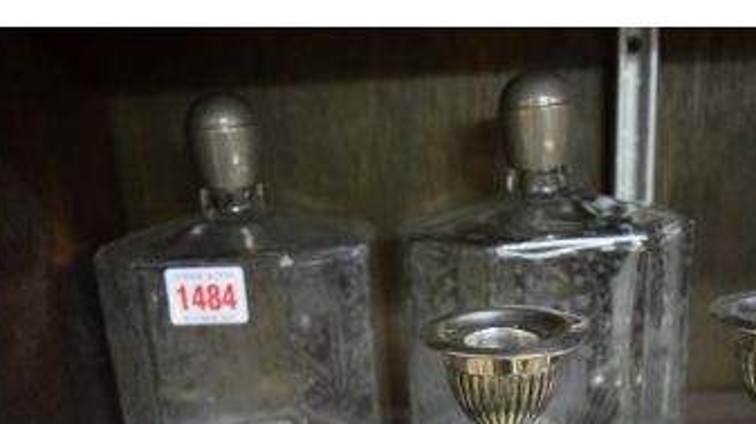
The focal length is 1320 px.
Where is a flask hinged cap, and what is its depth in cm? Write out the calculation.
Location: (225, 142)
Opposite edges: (214, 95), (234, 189)
Span in the image = sqrt((234 - 214)**2 + (189 - 95)**2) = 96 px
Actual span ~ 4.3 cm
Depth = focal length * actual span / span in the image = 1320 * 4.3 / 96 = 59.1 cm
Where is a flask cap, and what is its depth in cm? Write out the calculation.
Location: (537, 120)
Opposite edges: (535, 169), (537, 70)
Span in the image = sqrt((537 - 535)**2 + (169 - 70)**2) = 99 px
Actual span ~ 4.3 cm
Depth = focal length * actual span / span in the image = 1320 * 4.3 / 99 = 57.3 cm
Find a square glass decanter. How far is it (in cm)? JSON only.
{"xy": [566, 279], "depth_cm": 62.5}
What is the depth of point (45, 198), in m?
0.59
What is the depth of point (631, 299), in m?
0.61
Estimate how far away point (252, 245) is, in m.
0.61
